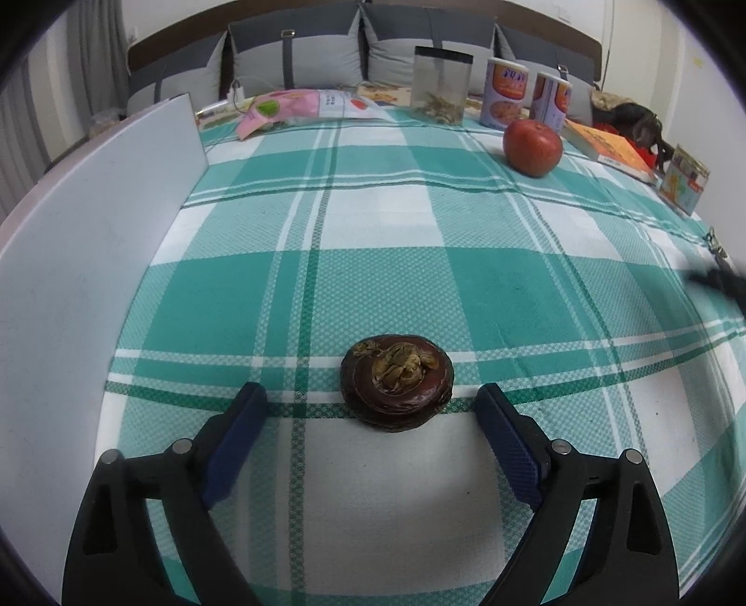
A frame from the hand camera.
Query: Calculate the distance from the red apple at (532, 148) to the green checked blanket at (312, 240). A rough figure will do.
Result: About 232 millimeters
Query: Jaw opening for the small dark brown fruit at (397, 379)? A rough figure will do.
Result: About 41 millimeters
